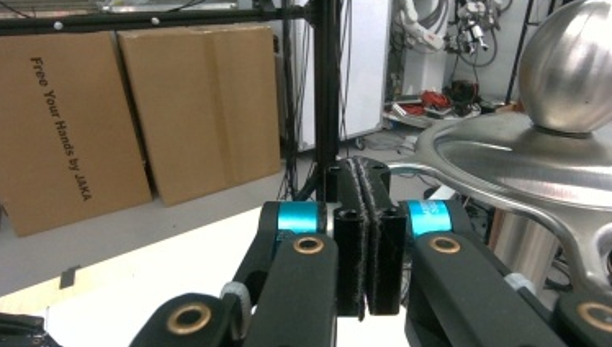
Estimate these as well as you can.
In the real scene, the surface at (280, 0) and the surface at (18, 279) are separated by 1.58 metres, point to point.
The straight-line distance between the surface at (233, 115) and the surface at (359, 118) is 1.01 metres.
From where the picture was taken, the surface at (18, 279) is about 1.54 metres away.
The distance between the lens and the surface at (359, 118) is 2.62 metres.
